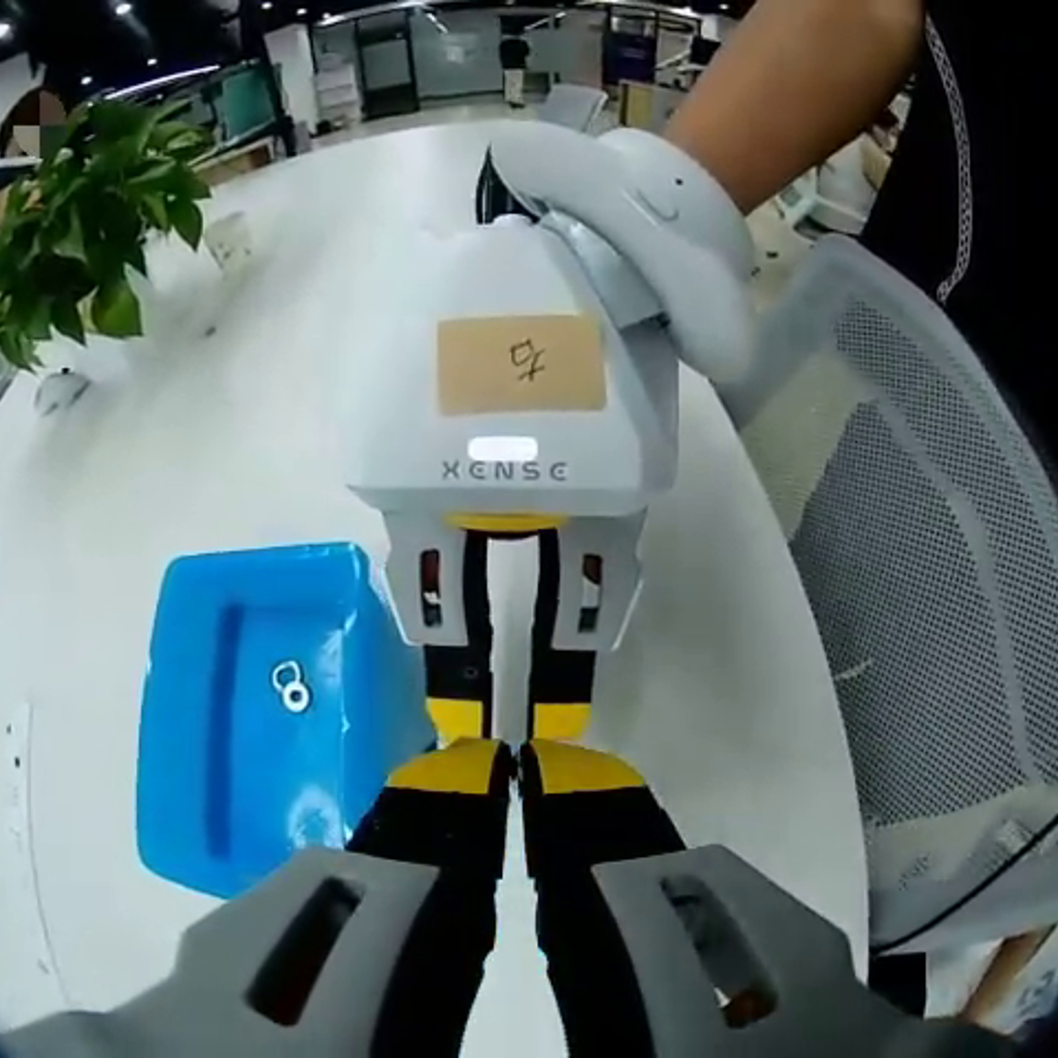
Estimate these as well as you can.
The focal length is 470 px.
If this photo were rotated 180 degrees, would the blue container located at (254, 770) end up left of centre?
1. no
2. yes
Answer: 1. no
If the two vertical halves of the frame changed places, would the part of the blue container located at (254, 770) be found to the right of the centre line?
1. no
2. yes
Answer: 2. yes
